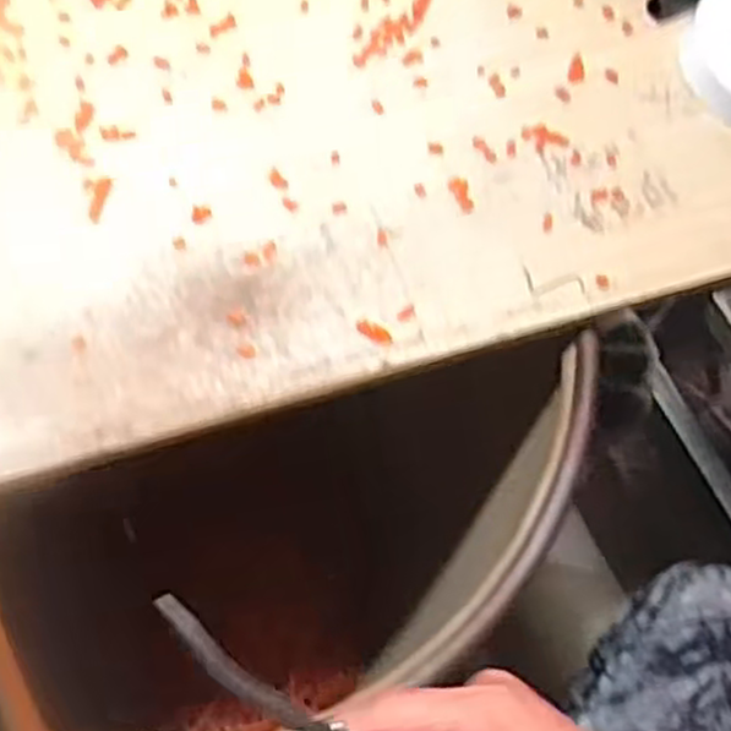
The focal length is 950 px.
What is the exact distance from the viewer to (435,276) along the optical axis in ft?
1.65

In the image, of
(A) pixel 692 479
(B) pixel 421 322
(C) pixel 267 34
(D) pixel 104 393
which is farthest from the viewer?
(A) pixel 692 479

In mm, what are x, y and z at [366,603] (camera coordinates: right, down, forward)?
(-1, 245, 985)

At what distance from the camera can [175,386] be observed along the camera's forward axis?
0.45 metres

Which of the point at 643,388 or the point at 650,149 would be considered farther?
the point at 643,388

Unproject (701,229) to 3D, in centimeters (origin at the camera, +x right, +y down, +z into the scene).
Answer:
(17.8, -7.3, 54.5)

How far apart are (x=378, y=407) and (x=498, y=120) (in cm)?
44.3

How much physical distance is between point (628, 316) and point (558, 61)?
54.5cm

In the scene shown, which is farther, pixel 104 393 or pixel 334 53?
pixel 334 53

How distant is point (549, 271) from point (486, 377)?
0.41 m

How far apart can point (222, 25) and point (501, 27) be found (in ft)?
0.53

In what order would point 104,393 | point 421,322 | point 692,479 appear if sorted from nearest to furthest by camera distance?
1. point 104,393
2. point 421,322
3. point 692,479

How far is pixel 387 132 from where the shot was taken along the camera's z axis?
53.1 centimetres

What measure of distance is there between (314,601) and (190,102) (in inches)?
22.90

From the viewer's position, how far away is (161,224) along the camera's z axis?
1.586ft

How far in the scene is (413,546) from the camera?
0.99 meters

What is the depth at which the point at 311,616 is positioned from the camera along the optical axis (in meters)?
0.95

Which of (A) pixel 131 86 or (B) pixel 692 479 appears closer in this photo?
(A) pixel 131 86

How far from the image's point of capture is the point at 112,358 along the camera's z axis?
453 mm

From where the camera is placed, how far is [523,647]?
3.590 ft

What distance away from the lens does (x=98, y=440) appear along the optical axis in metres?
0.44

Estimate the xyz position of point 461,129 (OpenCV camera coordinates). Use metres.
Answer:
(0.050, -0.129, 0.538)

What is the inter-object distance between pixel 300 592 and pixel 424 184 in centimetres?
54.1
